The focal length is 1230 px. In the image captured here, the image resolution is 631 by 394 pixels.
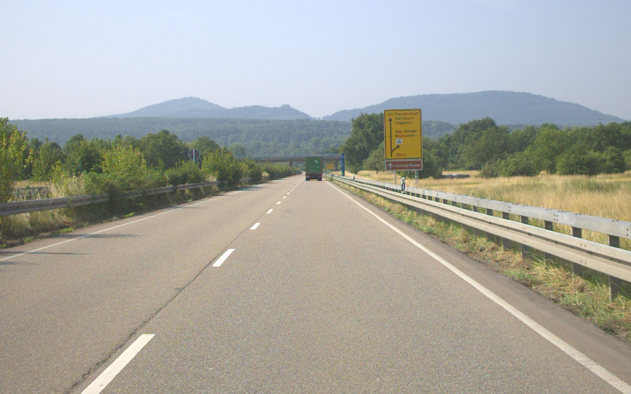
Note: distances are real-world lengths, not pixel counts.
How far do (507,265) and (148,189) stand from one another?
2968 centimetres

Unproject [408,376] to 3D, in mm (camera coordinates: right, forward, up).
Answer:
(686, 9076, -1323)

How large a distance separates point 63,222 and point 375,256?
45.5 feet

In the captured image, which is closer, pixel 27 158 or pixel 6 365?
pixel 6 365

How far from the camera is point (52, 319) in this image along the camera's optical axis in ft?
40.9

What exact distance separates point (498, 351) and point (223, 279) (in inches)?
281

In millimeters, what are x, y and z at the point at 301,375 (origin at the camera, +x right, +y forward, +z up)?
(-101, 9124, -1321)

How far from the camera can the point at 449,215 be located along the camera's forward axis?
3392 centimetres

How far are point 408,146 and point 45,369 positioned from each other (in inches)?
2731

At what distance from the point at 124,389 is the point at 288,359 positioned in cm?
170

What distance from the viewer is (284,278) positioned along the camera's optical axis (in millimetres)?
16919

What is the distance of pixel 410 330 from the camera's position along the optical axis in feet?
37.8

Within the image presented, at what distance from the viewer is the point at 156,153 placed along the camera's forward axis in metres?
50.5

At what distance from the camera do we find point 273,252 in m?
21.8

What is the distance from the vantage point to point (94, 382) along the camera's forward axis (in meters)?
8.88

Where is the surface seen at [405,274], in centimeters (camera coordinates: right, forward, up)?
(130, 1762, -110)

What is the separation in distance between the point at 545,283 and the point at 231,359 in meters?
8.02

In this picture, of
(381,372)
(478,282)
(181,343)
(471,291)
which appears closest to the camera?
(381,372)

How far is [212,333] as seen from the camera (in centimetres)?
1142

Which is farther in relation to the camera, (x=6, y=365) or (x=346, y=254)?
(x=346, y=254)

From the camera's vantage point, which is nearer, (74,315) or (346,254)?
(74,315)

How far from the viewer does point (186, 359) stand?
9809 millimetres

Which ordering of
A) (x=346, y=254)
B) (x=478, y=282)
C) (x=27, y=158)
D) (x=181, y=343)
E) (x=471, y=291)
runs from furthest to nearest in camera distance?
(x=27, y=158) > (x=346, y=254) > (x=478, y=282) > (x=471, y=291) > (x=181, y=343)
